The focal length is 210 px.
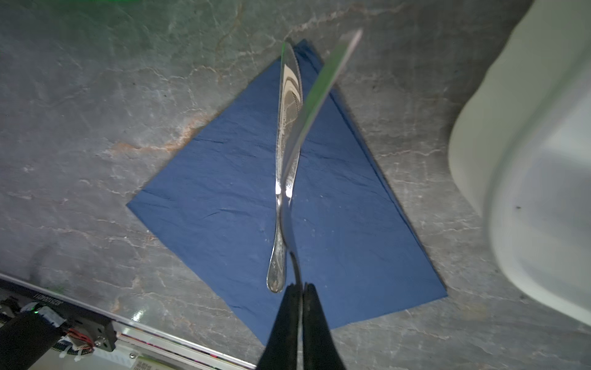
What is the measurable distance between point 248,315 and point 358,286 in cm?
12.7

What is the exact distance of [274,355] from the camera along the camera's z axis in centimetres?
6.0

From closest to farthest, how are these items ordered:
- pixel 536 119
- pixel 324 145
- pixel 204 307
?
1. pixel 536 119
2. pixel 324 145
3. pixel 204 307

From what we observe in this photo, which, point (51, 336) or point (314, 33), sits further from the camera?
point (51, 336)

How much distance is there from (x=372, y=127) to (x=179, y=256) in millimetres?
208

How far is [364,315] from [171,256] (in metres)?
0.20

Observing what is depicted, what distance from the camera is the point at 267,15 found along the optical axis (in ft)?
0.38

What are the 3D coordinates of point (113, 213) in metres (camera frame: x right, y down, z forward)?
(-0.184, 0.033, 0.206)

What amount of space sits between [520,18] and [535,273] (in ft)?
0.35

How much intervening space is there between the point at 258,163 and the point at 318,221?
6.1 cm

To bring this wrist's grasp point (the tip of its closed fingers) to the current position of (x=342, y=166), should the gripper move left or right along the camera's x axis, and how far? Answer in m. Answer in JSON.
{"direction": "right", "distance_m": 0.030}

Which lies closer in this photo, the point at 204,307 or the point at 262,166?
the point at 262,166

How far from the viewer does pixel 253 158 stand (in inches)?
5.90

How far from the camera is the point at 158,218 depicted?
7.47 inches

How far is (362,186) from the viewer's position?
0.14 meters

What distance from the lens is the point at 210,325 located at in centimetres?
25.0

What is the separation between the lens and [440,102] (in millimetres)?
117

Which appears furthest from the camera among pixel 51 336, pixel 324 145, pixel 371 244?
pixel 51 336

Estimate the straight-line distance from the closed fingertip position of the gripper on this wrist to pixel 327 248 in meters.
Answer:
0.08

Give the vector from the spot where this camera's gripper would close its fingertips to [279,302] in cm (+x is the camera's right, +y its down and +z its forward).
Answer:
(-1.8, 6.5, 11.2)

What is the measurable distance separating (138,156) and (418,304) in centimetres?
25.9

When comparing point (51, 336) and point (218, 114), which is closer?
point (218, 114)

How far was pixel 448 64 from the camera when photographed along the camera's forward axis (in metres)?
0.11

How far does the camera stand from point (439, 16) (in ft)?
0.34

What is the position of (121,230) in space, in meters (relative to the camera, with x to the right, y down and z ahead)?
(-0.183, 0.050, 0.213)

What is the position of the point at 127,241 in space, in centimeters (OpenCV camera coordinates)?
(-18.1, 6.3, 21.9)

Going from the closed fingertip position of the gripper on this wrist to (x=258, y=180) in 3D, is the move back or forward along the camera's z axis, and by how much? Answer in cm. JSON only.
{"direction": "forward", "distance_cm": 6.2}
